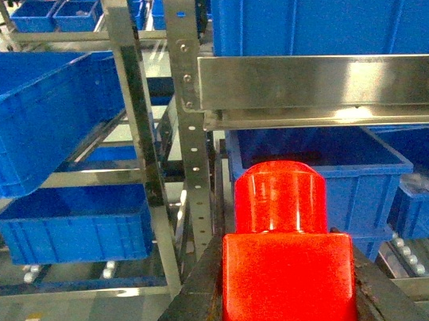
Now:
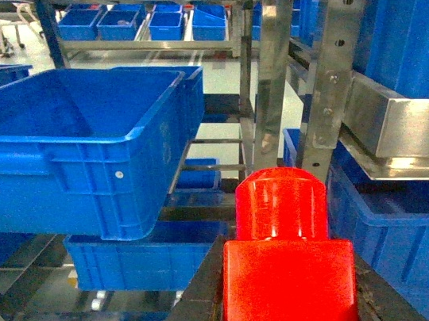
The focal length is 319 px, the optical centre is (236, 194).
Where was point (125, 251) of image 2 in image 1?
[51, 224]
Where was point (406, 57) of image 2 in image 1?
[215, 23]
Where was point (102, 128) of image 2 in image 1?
hidden
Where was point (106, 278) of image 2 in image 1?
[38, 252]
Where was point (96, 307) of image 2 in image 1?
[28, 279]
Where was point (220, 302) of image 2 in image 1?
on the gripper
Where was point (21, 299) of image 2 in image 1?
out of view
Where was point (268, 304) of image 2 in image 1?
moved
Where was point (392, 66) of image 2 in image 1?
[215, 33]
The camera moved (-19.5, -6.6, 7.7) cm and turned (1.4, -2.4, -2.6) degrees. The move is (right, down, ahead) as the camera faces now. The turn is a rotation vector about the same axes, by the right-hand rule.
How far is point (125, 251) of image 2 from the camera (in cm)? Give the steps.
Same point in image 1: (51, 224)
Lens distortion: small
With the camera's turn undone = (51, 224) rotated by (-1.4, 2.4, 2.6) degrees = (67, 223)
Shift in x = 67 − 125 = -58 px
Pixels from centre = 67 − 236 = -169 px
Depth = (focal length × move right − pixels from centre × move ahead) / shift = (319 × (-19.5) − (-169) × 7.7) / (-58) = (-6220.5 − (-1301.3)) / (-58) = -4919.2 / (-58) = 84.8 cm
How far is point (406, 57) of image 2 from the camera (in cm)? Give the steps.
Same point in image 1: (215, 23)
Lens distortion: small
With the camera's turn undone = (215, 23) rotated by (-1.4, 2.4, 2.6) degrees = (236, 33)
Shift in x = 236 − 406 = -170 px
Pixels from centre = 236 − 236 = 0 px
Depth = (focal length × move right − pixels from centre × move ahead) / shift = (319 × (-19.5) − 0 × 7.7) / (-170) = (-6220.5 − 0) / (-170) = -6220.5 / (-170) = 36.6 cm
